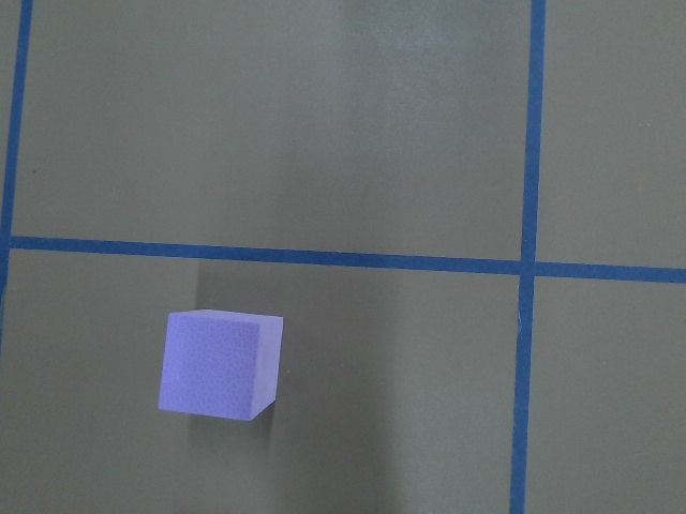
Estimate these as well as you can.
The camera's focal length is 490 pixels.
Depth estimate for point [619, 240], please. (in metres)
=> About 0.344m from the camera.
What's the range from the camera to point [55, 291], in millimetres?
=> Approximately 385mm.
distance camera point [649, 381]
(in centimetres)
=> About 33.8cm from the camera.
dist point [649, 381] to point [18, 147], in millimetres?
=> approx 503mm
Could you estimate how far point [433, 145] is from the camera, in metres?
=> Estimated at 0.360m.
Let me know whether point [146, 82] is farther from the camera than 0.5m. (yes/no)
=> No.
